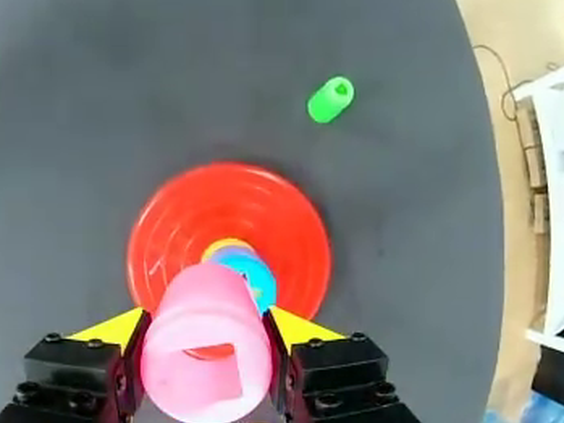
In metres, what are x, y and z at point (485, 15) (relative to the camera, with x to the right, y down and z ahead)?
(1.040, -0.894, 1.234)

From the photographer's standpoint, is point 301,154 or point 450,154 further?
point 450,154

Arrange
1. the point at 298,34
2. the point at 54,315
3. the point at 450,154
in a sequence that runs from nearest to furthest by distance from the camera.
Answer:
the point at 54,315 → the point at 298,34 → the point at 450,154

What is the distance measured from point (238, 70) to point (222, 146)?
75 millimetres

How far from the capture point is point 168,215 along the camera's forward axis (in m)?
0.261

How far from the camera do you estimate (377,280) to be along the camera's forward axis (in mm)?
315

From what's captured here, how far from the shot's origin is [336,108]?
273mm

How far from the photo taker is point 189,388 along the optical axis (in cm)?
8.8

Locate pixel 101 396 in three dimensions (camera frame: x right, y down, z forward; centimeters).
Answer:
(-3.9, 4.4, 6.2)

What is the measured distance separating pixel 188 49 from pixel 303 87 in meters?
0.115

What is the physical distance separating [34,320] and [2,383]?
0.105 meters

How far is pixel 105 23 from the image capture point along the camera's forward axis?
273mm

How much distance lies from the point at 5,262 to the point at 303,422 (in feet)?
1.071

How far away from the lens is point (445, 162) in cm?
33.2

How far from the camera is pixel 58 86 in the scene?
0.865 feet

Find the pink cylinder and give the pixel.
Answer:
(204, 343)

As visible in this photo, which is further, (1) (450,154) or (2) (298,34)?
(1) (450,154)

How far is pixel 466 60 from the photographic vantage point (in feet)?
1.127
